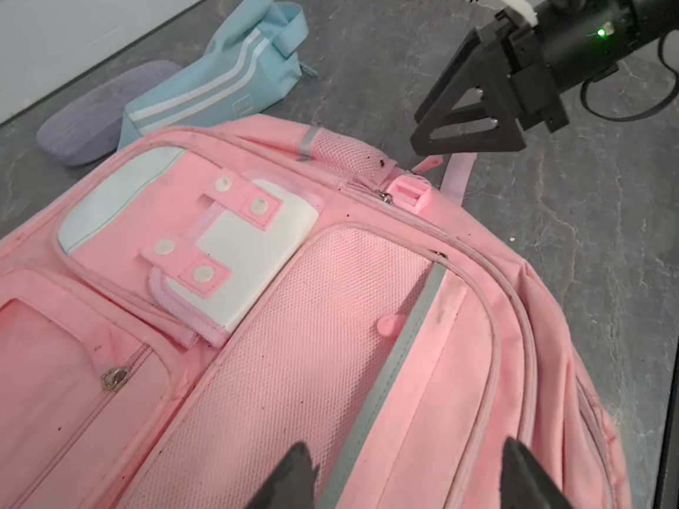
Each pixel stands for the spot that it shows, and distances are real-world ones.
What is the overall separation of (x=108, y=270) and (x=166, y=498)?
5.86 inches

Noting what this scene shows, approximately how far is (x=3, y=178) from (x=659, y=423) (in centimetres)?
64.0

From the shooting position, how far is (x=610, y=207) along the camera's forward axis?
0.362 m

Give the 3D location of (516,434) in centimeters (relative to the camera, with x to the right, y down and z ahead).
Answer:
(9.6, 9.0, 20.1)

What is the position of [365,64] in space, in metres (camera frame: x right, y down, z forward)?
(0.038, -0.236, 0.512)

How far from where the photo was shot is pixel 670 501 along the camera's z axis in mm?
243

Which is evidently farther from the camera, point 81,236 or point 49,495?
point 81,236

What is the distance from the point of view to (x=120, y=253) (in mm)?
305

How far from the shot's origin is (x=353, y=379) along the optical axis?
23.8 cm

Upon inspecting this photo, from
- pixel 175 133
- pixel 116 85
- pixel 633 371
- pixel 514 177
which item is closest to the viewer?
pixel 633 371

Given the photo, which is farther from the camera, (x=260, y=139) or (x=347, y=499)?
(x=260, y=139)

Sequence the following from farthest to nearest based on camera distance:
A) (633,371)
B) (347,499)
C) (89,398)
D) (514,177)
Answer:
(514,177) → (633,371) → (89,398) → (347,499)

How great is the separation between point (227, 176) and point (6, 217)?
25.6cm

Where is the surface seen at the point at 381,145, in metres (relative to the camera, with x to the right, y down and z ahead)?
(0.050, -0.115, 0.435)

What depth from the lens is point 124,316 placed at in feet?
0.921

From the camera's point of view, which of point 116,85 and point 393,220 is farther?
point 116,85

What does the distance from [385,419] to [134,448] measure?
0.136 meters

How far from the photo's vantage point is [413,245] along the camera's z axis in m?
0.265

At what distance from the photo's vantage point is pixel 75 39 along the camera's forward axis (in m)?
0.560

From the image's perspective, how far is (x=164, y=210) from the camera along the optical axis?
316mm

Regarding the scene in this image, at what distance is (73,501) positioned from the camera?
0.756 feet

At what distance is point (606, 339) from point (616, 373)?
0.027m

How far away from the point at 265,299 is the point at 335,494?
116mm
